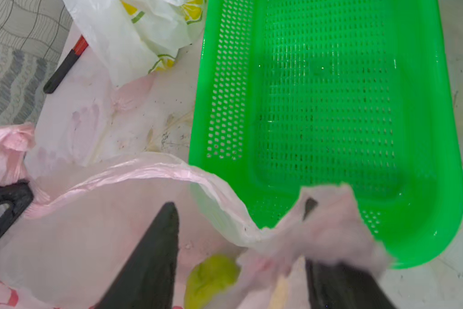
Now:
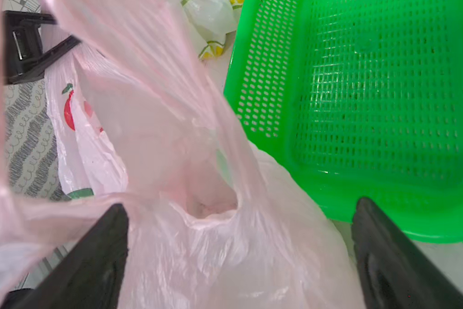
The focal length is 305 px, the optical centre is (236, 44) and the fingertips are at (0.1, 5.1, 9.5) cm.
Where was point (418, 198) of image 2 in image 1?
[367, 212]
